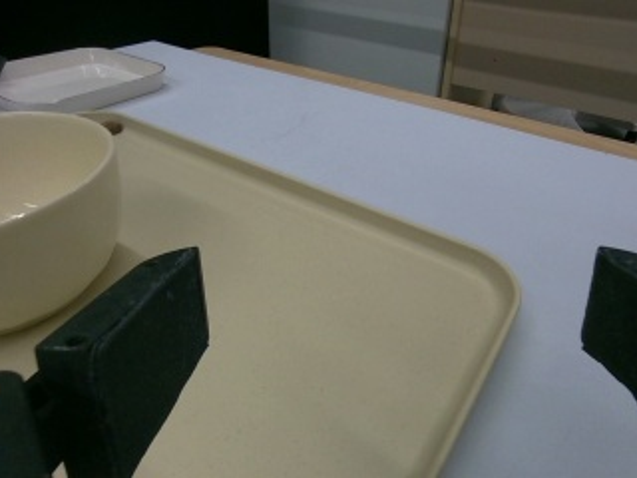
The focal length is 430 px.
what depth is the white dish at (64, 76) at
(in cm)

51.0

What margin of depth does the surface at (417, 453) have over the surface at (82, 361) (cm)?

8.9

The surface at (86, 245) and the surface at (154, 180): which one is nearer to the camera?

surface at (86, 245)

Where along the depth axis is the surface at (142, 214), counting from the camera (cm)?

27.8

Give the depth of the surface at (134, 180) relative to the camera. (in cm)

31.1

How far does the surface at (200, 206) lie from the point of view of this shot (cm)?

28.4

